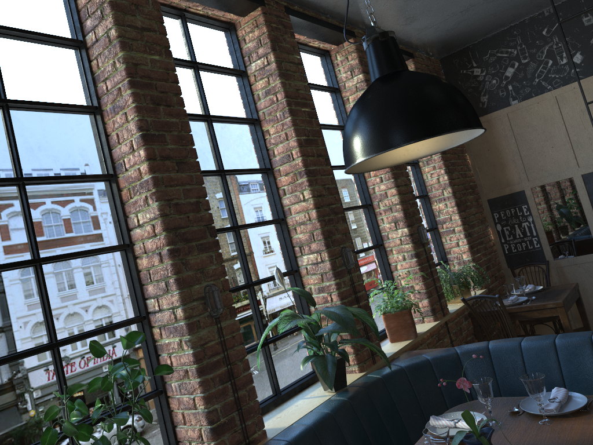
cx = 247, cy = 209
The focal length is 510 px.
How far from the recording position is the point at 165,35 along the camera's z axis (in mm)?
2572

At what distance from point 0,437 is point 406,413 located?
2.05 m

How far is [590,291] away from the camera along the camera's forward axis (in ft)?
16.4

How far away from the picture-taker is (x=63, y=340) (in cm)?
204

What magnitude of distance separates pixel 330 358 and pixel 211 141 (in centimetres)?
141

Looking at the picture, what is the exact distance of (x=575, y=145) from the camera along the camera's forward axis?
498 centimetres

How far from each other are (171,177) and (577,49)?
4582 millimetres

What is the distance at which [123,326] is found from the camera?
7.40 feet

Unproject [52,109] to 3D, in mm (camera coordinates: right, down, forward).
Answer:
(-889, -451, 2316)

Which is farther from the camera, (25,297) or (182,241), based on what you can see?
(182,241)

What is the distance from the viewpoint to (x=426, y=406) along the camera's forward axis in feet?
9.44

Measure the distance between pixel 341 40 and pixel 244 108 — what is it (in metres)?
1.38

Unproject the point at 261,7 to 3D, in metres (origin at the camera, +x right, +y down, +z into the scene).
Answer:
(0.08, -1.31, 3.31)

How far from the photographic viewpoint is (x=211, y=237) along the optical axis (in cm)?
244

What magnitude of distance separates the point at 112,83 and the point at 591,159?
4.68 m

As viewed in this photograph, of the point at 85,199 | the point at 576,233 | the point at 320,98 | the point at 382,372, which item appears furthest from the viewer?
the point at 576,233

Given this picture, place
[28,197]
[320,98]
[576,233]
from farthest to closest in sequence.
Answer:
[576,233] > [320,98] > [28,197]

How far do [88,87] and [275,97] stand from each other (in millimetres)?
1249

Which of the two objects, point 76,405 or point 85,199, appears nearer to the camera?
point 76,405

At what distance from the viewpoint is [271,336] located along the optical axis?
9.82 feet

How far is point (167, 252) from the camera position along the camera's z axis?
2.24 meters

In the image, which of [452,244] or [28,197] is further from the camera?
[452,244]

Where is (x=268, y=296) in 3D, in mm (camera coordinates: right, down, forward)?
(123, 525, 3062)
